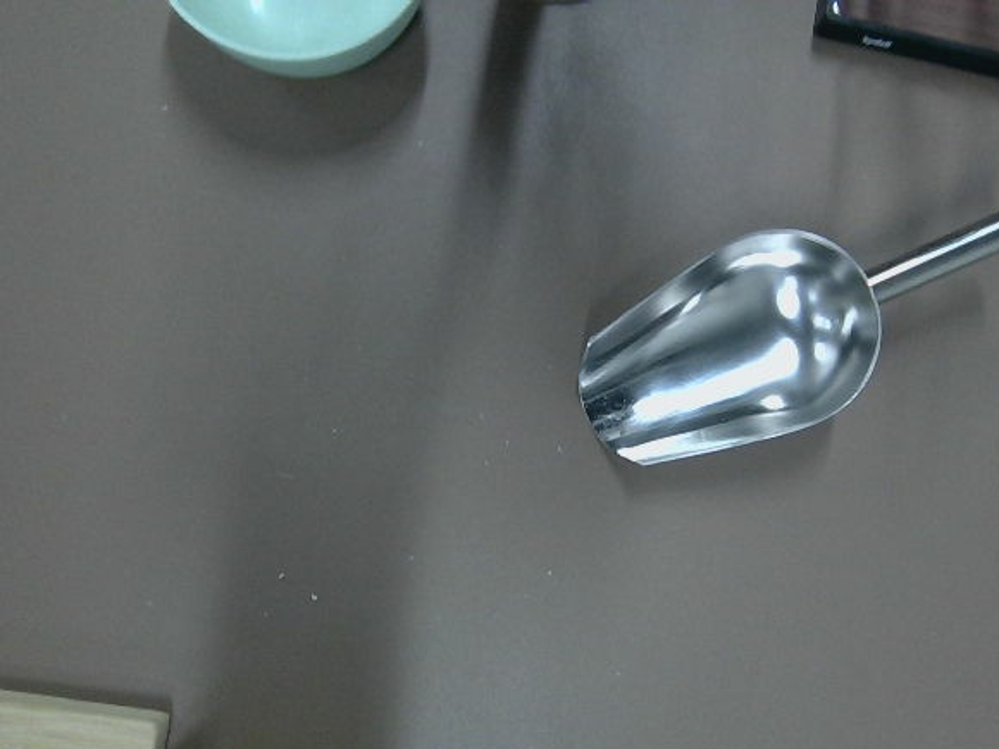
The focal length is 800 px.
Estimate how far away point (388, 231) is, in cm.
41.7
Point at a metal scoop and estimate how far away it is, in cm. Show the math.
Position in the image: (755, 345)
Opposite edges: (775, 231), (857, 394)
Size in the image = √((857 - 775)² + (394 - 231)²) = 182 px
Real size ≈ 8.8 cm
Distance from the camera = focal length × real size / size in the image = 800 × 8.8 / 182 = 38.7 cm
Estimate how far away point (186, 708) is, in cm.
39.0
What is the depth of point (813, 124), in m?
0.44
